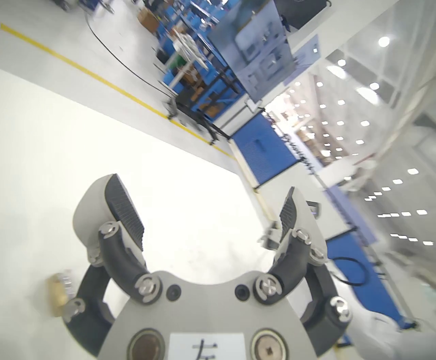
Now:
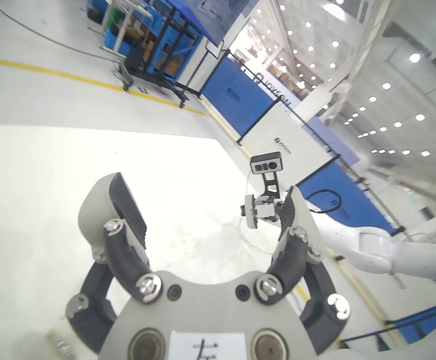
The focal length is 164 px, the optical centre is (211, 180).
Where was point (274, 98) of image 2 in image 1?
[298, 158]
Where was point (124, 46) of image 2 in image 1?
[178, 86]
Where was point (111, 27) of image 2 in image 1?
[172, 68]
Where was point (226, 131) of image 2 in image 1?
[245, 176]
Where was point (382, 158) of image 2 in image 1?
[401, 244]
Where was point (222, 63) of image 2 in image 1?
[256, 118]
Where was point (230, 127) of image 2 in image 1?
[250, 173]
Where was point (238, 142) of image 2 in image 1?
[255, 189]
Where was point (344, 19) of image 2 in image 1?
[377, 103]
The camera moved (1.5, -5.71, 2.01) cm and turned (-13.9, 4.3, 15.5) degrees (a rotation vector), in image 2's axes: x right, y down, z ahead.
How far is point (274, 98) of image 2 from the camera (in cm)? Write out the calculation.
Same point in image 1: (298, 158)
Lens distortion: small
Without the rotation = (298, 158) rotated by (13.9, -4.3, -15.5) degrees = (274, 95)
Parallax in y = 95 - 98 = -3 px, too small to triangulate
Estimated depth ≈ 307.4 cm
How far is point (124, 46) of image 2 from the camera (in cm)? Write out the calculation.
Same point in image 1: (178, 86)
Lens distortion: too large to triangulate
Estimated depth ≈ 246.8 cm
